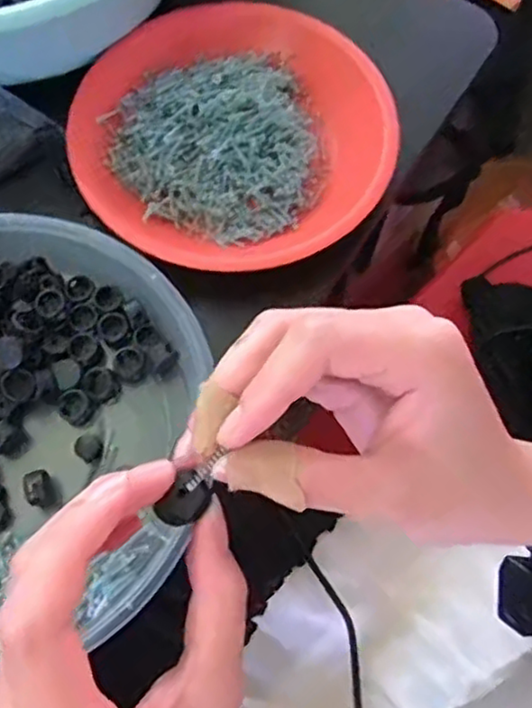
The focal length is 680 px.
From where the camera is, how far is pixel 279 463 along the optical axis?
8.04 inches

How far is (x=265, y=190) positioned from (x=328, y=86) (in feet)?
0.30

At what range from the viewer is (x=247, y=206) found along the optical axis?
413 millimetres

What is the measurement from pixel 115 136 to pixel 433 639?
0.36m

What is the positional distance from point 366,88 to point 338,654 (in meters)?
0.37

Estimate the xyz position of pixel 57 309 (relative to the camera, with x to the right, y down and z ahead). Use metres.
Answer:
(-0.116, -0.025, 0.377)

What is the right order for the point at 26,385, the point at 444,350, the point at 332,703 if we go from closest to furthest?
the point at 444,350
the point at 26,385
the point at 332,703

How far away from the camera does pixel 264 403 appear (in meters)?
0.20

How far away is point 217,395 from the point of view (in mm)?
211

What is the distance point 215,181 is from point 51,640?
301 millimetres

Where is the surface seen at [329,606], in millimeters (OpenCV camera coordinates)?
(42, 169, 463)

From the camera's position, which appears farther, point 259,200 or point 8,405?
point 259,200

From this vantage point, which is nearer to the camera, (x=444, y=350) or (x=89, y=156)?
(x=444, y=350)

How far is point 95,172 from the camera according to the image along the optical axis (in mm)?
404

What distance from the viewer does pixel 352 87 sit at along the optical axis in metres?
0.43

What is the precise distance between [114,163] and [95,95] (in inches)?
2.01

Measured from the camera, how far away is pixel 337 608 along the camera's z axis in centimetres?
46.2

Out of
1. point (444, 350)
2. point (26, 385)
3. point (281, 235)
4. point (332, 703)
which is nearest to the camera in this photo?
point (444, 350)

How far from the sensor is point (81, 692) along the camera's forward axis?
17.1cm

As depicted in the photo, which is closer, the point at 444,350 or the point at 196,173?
the point at 444,350

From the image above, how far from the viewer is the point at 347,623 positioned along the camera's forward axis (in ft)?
1.50

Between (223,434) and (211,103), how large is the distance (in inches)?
10.88

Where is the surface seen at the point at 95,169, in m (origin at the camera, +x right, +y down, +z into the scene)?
(-0.103, -0.111, 0.406)
